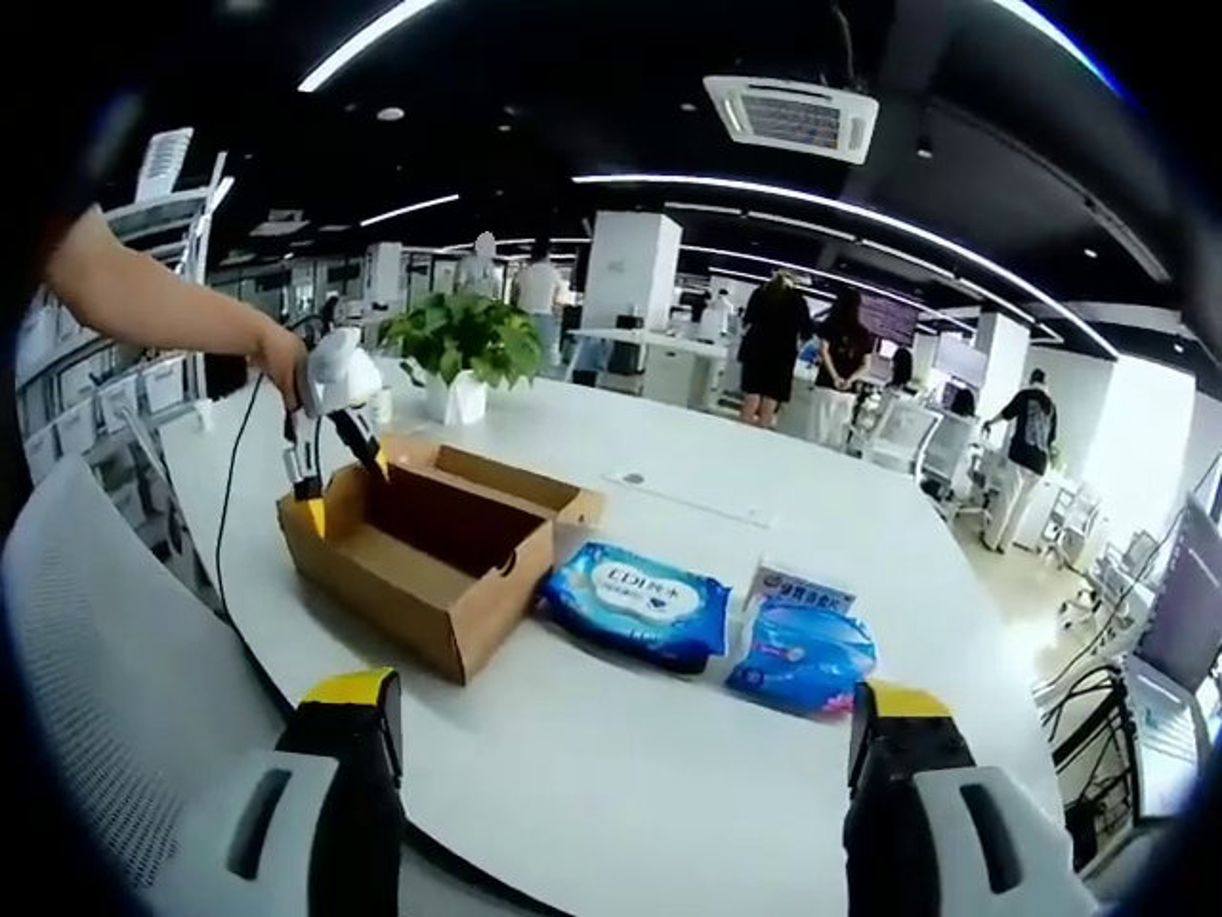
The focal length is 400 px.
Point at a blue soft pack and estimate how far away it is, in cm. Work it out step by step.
Location: (659, 612)
Endpoints: (550, 576), (724, 634)
Size in pixels = √((724 - 550)² + (634 - 576)²) = 183 px
True size ≈ 17.4 cm
Distance = focal length × true size / size in pixels = 400 × 17.4 / 183 = 38.0 cm
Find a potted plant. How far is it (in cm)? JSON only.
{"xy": [472, 342], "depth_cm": 75.9}
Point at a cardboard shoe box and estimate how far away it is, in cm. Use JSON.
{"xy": [440, 553], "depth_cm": 44.4}
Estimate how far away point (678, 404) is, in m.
3.507
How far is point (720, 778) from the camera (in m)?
0.247
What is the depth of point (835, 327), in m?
2.432
